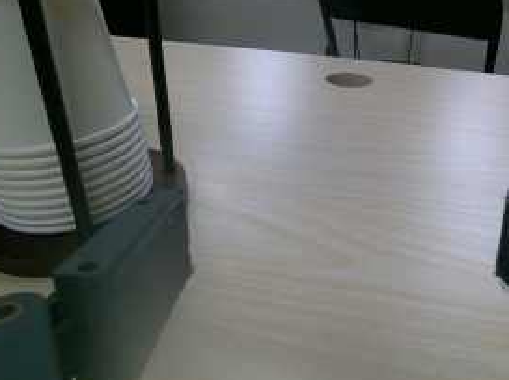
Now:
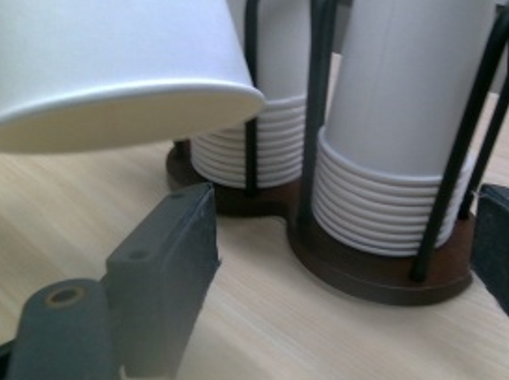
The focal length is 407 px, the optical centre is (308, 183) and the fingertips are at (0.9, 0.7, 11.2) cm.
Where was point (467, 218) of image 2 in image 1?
[174, 170]
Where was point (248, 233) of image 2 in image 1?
out of view
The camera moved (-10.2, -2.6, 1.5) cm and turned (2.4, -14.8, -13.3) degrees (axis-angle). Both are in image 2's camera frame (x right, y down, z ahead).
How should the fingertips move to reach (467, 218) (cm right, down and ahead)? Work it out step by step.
Same point in image 1: (174, 170)
Lens distortion: small
Without the rotation = (174, 170) rotated by (-2.4, 14.8, 13.3) degrees = (287, 170)
Disparity in x = 287 − 467 = -180 px
Pixels from centre = 287 − 308 = -21 px
Depth = (focal length × move right − pixels from centre × move ahead) ÷ disparity = (407 × (-10.2) − (-21) × 1.5) ÷ (-180) = (-4151.4 − (-31.5)) ÷ (-180) = -4119.9 ÷ (-180) = 22.9 cm
Right of the camera = (x − centre x) × depth ÷ focal length = (467 − 308) × 22.9 ÷ 407 = 8.9 cm
Down from the camera = (y − centre y) × depth ÷ focal length = (218 − 183) × 22.9 ÷ 407 = 2.0 cm
Offset = (right, down, depth) − fingertips = (8.9, 2.0, 22.9) − (0.9, 0.7, 11.2) = (8.0, 1.3, 11.7) cm
Between the fingers? no
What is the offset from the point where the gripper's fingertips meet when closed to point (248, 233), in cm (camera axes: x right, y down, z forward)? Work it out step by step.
Same point in image 1: out of view, so can't triangulate
Depth ≈ 21.9 cm
Right of the camera = (x − centre x) × depth ÷ focal length = (248 − 308) × 21.9 ÷ 407 = -3.2 cm
Down from the camera = (y − centre y) × depth ÷ focal length = (233 − 183) × 21.9 ÷ 407 = 2.7 cm
Offset = (right, down, depth) − fingertips = (-3.2, 2.7, 21.9) − (0.9, 0.7, 11.2) = (-4.1, 2.0, 10.7) cm
Between the fingers? no
